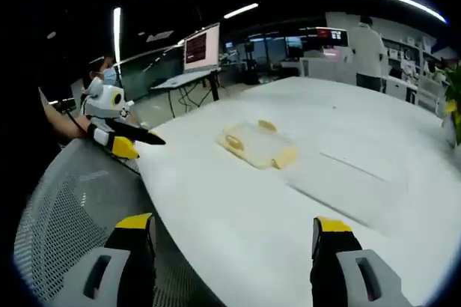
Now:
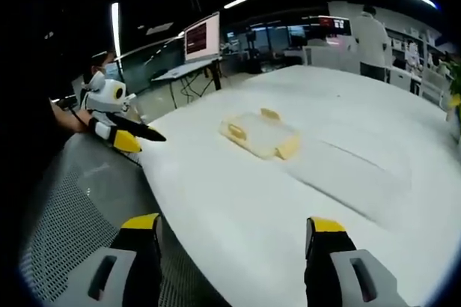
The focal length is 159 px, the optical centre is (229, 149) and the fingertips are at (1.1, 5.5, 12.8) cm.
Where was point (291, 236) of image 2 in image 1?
[290, 243]
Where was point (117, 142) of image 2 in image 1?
[115, 148]
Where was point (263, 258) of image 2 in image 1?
[263, 265]
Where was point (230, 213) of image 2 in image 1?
[228, 221]
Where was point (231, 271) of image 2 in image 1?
[231, 277]
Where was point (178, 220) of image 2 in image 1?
[177, 227]
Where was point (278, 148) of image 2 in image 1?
[274, 159]
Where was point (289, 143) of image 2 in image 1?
[285, 153]
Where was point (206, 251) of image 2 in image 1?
[205, 259]
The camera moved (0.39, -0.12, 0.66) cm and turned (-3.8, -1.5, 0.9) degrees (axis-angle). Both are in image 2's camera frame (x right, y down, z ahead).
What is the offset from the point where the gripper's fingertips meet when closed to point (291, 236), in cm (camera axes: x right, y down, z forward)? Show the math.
Same point in image 1: (290, 243)
Lens distortion: too large to triangulate
Depth: about 15.3 cm
Right of the camera: about 7.1 cm
Down from the camera: about 10.1 cm
From the fingertips = (right, down, depth) - fingertips = (7.1, 10.1, 15.3) - (1.1, 5.5, 12.8) = (6.0, 4.6, 2.5) cm
Between the fingers? no
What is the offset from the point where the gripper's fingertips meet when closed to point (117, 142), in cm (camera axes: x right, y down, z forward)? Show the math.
Same point in image 1: (115, 148)
Lens distortion: too large to triangulate
Depth: about 20.5 cm
Right of the camera: about -17.8 cm
Down from the camera: about -1.0 cm
From the fingertips = (right, down, depth) - fingertips = (-17.8, -1.0, 20.5) - (1.1, 5.5, 12.8) = (-18.9, -6.5, 7.7) cm
Between the fingers? no
